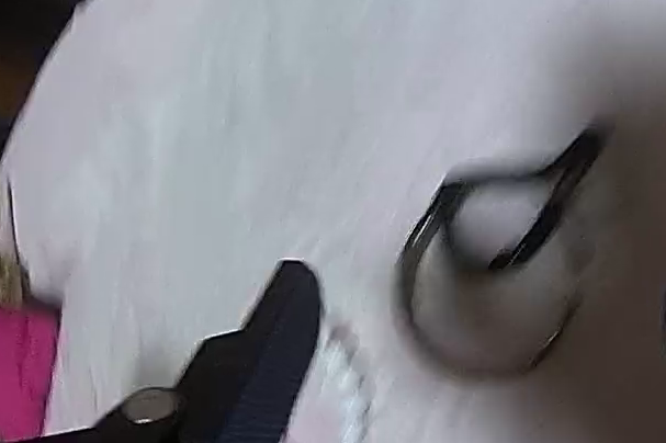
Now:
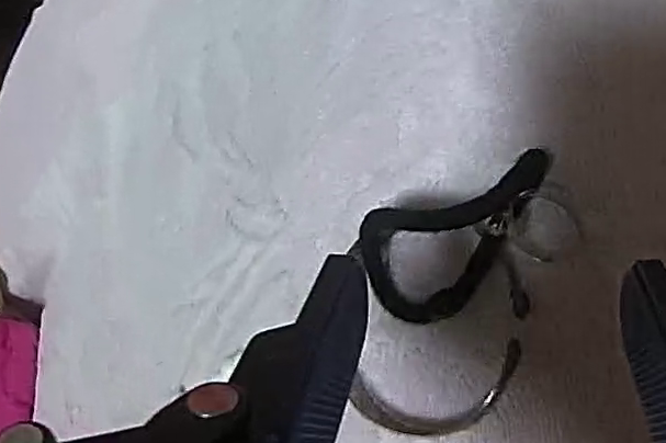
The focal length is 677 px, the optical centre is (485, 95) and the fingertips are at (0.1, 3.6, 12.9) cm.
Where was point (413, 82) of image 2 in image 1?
[479, 76]
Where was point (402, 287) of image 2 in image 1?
[468, 250]
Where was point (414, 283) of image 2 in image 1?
[480, 246]
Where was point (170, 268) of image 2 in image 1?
[219, 251]
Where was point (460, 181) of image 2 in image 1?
[521, 162]
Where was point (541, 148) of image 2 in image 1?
[595, 133]
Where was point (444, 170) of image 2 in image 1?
[508, 153]
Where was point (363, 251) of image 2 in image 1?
[431, 220]
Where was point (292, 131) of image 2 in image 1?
[358, 118]
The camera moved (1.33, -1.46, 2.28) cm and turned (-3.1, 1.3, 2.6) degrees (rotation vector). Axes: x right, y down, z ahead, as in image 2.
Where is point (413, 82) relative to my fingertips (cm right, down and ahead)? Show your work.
Match in image 1: (479, 76)
Lens distortion: small
Without the rotation = (479, 76) rotated by (3.1, -1.3, -2.6) degrees = (462, 40)
Parallax in x = 462 - 413 = 49 px
Pixels from centre = 462 - 485 = -23 px
Depth = (focal length × move right - pixels from centre × move ahead) / parallax = (677 × 1.33 - (-23) × 2.28) / 49 = (900.41 - (-52.44)) / 49 = 952.85 / 49 = 19.4 cm
Right of the camera = (x - centre x) × depth / focal length = (413 - 485) × 19.4 / 677 = -2.1 cm
Down from the camera = (y - centre y) × depth / focal length = (82 - 95) × 19.4 / 677 = -0.4 cm
Offset = (right, down, depth) - fingertips = (-2.1, -0.4, 19.4) - (0.1, 3.6, 12.9) = (-2.2, -4.0, 6.5) cm
Between the fingers? no
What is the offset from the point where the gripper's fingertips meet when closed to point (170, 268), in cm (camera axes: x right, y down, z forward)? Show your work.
Match in image 1: (219, 251)
Lens distortion: too large to triangulate
Depth ≈ 29.8 cm
Right of the camera ≈ -15.4 cm
Down from the camera ≈ 8.4 cm
Offset = (right, down, depth) - fingertips = (-15.4, 8.4, 29.8) - (0.1, 3.6, 12.9) = (-15.5, 4.8, 16.9) cm
Between the fingers? no
